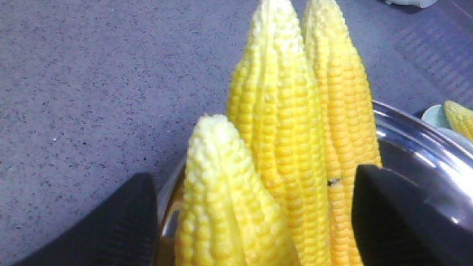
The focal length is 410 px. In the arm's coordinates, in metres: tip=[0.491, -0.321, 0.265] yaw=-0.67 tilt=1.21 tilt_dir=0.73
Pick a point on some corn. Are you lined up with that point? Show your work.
Corn: at (236, 254)
Going straight down, the gripper lands at: (235, 217)
Error right in the image ≈ 0.003 m
Error up in the image ≈ -0.008 m
Image right, in the arm's axes = (cos(yaw), sin(yaw)) = (cos(-0.67), sin(-0.67)) = (0.784, -0.621)
Image up, in the arm's axes = (-sin(yaw), cos(yaw)) = (0.621, 0.784)
Move = error right · image right + error up · image up = 0.003 · (0.784, -0.621) + (-0.008) · (0.621, 0.784) = (-0.003, -0.008) m
Target = tip + move = (0.491, -0.321) + (-0.003, -0.008) = (0.488, -0.329) m
Distance to move = √((-0.003)² + (-0.008)²) = 0.009 m
Lined up (within 0.02 m)? 0.009 < 0.02, so yes
